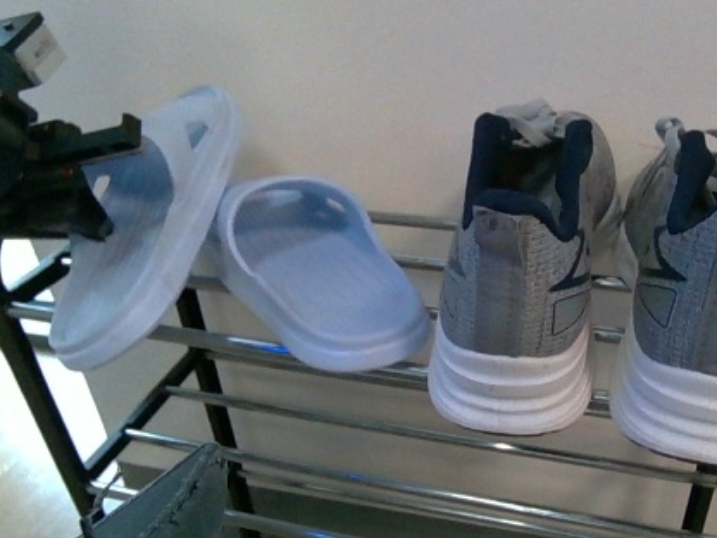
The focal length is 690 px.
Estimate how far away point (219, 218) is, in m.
0.408
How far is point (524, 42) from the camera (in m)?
0.484
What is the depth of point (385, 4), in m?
0.492
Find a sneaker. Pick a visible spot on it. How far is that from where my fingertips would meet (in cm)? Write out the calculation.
Where the fingertips would meet: pixel (509, 467), depth ≈ 10.0 cm
Sneaker: pixel (511, 373), depth ≈ 31.3 cm
Forward = object depth - fingertip depth = 31.3 - 10.0 = 21.3 cm
Right of the fingertips ≈ 1.7 cm
Down from the fingertips ≈ 0.5 cm
Straight-line distance = sqrt(forward^2 + right^2 + down^2) = sqrt(21.3^2 + 1.7^2 + 0.5^2) = 21.4 cm
